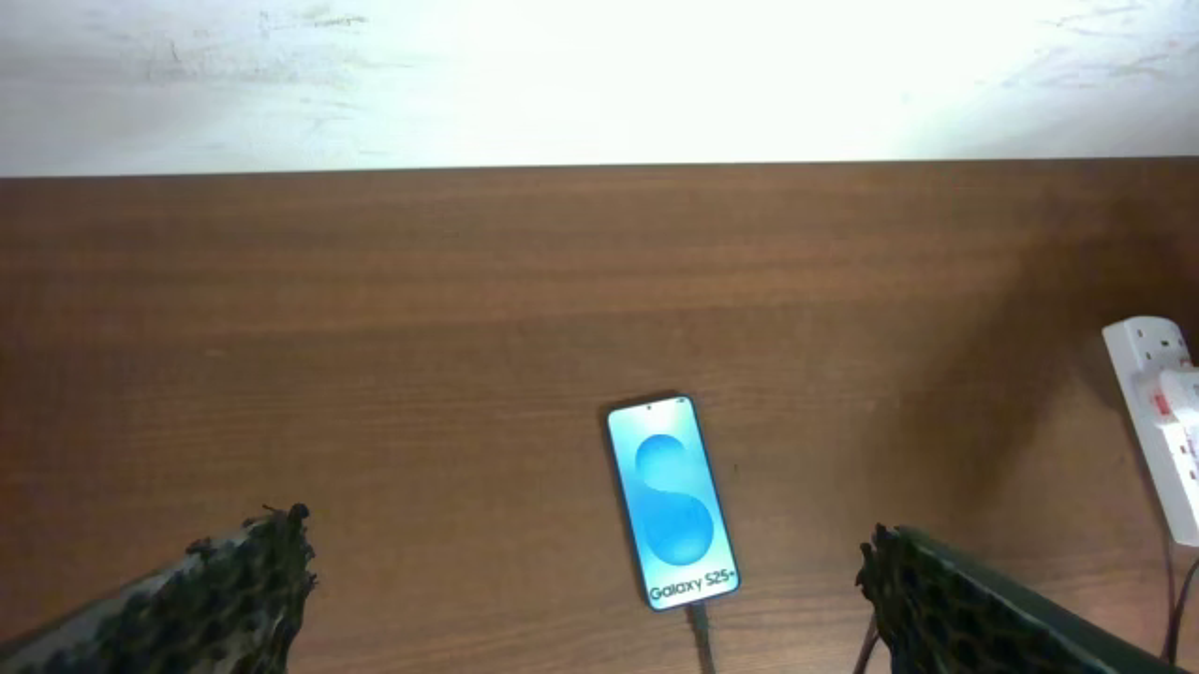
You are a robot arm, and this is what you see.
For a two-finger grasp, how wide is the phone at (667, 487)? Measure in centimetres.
7.6 centimetres.

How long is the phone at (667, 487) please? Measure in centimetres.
15.4 centimetres.

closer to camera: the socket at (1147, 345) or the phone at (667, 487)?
The phone.

